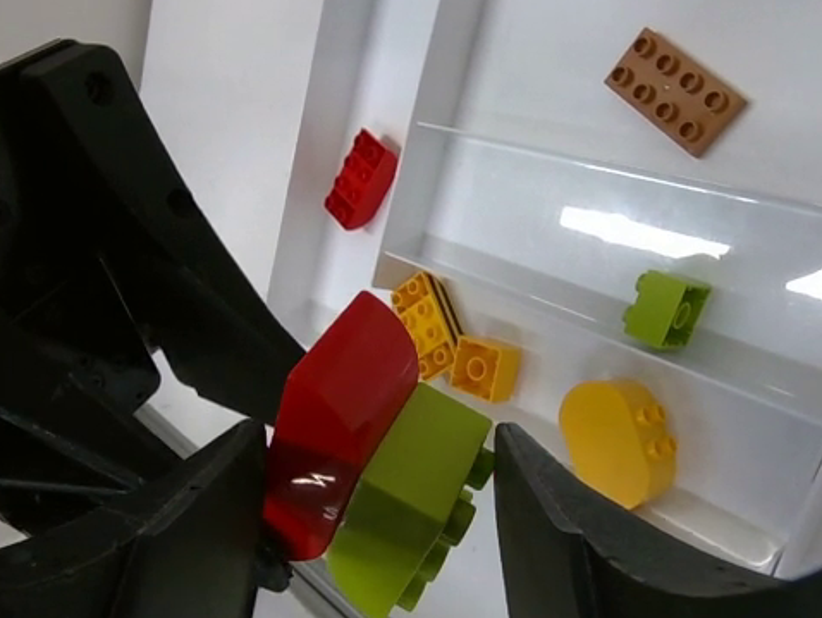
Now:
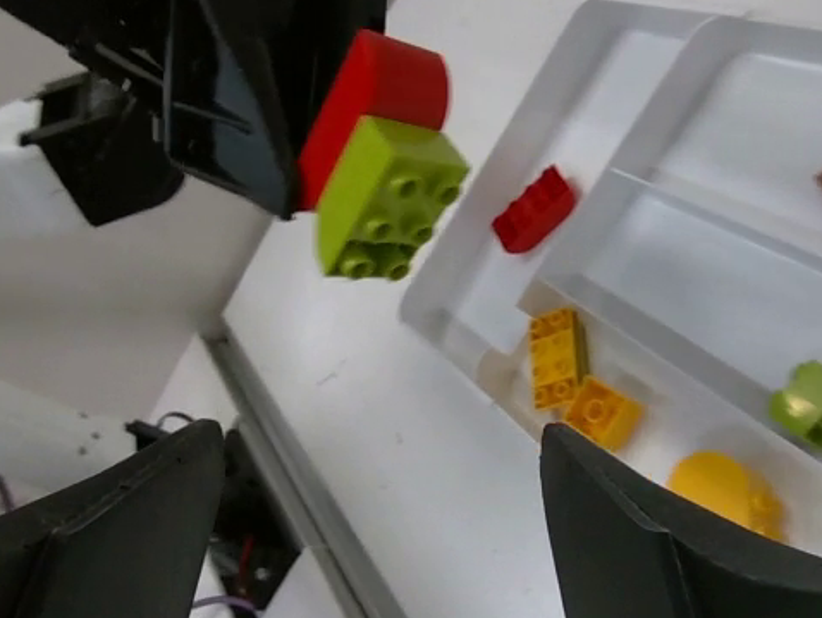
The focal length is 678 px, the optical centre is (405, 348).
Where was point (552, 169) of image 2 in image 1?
[364, 133]
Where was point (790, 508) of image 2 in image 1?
[669, 410]
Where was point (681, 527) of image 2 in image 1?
on the gripper
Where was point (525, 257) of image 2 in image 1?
[367, 230]
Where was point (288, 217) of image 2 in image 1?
moved
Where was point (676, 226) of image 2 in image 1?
[496, 162]
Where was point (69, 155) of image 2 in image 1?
moved
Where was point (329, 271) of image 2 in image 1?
moved
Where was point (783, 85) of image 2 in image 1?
out of view
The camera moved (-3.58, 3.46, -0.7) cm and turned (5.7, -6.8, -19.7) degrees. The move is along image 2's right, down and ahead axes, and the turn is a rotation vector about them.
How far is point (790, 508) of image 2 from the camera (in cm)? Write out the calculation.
Same point in image 1: (669, 410)
Lens distortion: small
With the camera's turn undone = (669, 410) rotated by (-5.7, 6.8, 19.7) degrees = (720, 590)
Disparity in y = 590 - 508 = 82 px
Pixels from centre = 590 - 348 = 242 px
Depth = (focal length · move down - pixels from centre · move ahead) / disparity = (678 · 3.46 - 242 · (-0.7)) / 82 = (2345.88 - (-169.4)) / 82 = 2515.28 / 82 = 30.7 cm
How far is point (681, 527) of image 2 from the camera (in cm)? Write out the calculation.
Same point in image 1: it moves with the camera, so can't triangulate
Depth by eye ≈ 8.6 cm
